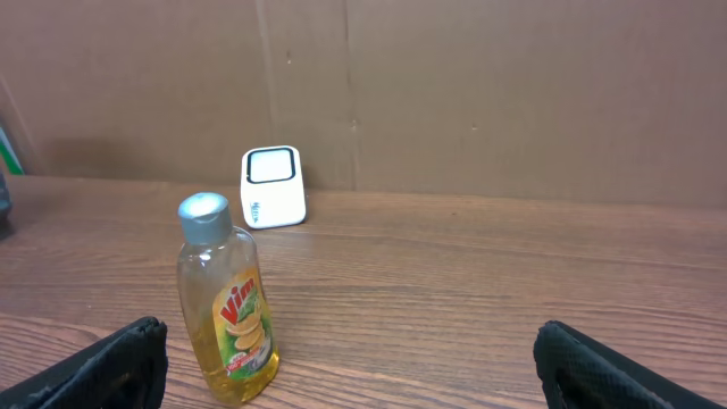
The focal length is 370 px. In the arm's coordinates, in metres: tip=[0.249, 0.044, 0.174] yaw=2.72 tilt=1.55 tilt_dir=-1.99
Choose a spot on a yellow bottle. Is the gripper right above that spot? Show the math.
Yellow bottle: pixel (227, 301)
Going straight down, the gripper lands: below the picture
Offset right in the picture ≈ -0.095 m
Offset up in the picture ≈ 0.125 m
Picture right, in the arm's axes = (cos(yaw), sin(yaw)) = (cos(2.72), sin(2.72)) = (-0.912, 0.409)
Picture up, in the arm's axes = (-sin(yaw), cos(yaw)) = (-0.409, -0.912)
Move = offset right * picture right + offset up * picture up = -0.095 * (-0.912, 0.409) + 0.125 * (-0.409, -0.912) = (0.036, -0.153) m
New position = tip + move = (0.249, 0.044) + (0.036, -0.153) = (0.285, -0.109) m
Distance to move = sqrt(0.036^2 + (-0.153)^2) = 0.157 m
Lined up (within 0.02 m)? 0.157 >= 0.02, so no
